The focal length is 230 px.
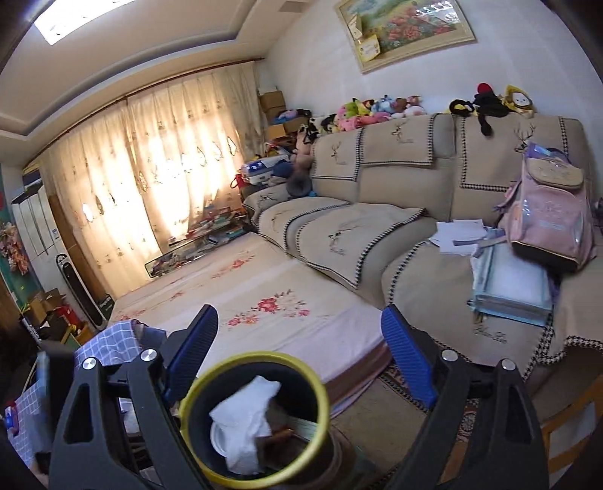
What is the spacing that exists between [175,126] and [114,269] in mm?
1837

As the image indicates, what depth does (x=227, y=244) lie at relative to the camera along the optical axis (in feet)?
7.738

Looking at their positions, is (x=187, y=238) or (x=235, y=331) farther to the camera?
(x=187, y=238)

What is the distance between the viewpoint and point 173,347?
0.082m

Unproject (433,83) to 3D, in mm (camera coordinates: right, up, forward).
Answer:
(830, 1011, 988)

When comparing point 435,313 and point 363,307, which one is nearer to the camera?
point 435,313

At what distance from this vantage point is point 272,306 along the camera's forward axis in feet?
3.977

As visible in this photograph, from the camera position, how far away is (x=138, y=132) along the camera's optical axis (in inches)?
76.18

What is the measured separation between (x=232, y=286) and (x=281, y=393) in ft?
4.153

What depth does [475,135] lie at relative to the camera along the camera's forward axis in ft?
2.561

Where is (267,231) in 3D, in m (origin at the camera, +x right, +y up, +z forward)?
(-0.266, 0.122, 1.891)

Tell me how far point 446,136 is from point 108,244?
128.34 inches

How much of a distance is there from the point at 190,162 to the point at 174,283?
1.399 m

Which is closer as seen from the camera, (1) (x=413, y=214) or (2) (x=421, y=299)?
(2) (x=421, y=299)

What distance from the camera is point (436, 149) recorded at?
993mm

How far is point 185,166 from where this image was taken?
234.6cm

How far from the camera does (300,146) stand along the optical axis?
2204 millimetres
